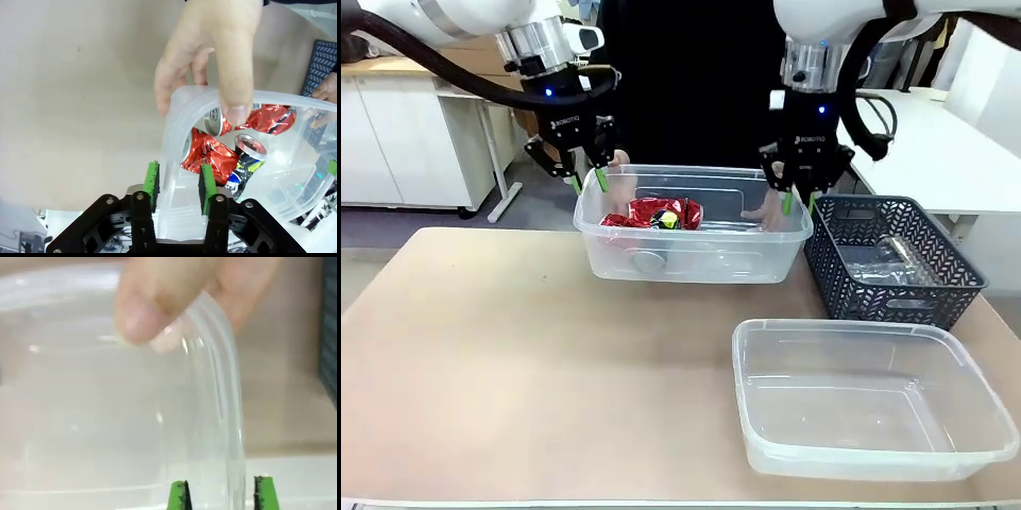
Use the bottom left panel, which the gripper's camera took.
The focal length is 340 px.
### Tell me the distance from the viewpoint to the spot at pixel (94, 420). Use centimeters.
33.7 cm

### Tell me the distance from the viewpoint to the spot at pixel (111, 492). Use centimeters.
35.1 cm

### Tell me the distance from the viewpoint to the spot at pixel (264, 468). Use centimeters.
38.2 cm

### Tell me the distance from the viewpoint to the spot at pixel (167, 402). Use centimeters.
32.1 cm

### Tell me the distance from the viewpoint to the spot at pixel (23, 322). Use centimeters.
32.1 cm

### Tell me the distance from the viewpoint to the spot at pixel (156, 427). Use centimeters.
33.0 cm

